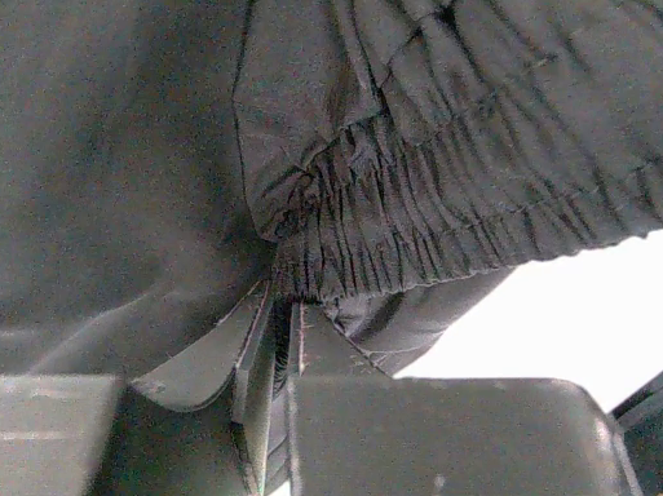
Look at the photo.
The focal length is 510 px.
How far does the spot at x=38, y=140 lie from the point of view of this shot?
11.6 cm
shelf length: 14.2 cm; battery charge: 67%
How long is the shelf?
The shelf is 14.2 cm long.
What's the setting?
It's a close-up that shows little of the surroundings, just dark fabric and a bright white area at the right.
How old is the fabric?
Can't tell from the photo.
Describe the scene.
Dark grey fabric fills most of the view, with a gathered, elasticated edge running across the right side. The gripper's dark fingers are at the bottom, with their tips close to the gathered edge. A bright white area shows at the right.
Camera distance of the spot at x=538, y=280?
32.8 cm
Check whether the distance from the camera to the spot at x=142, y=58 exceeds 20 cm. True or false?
false
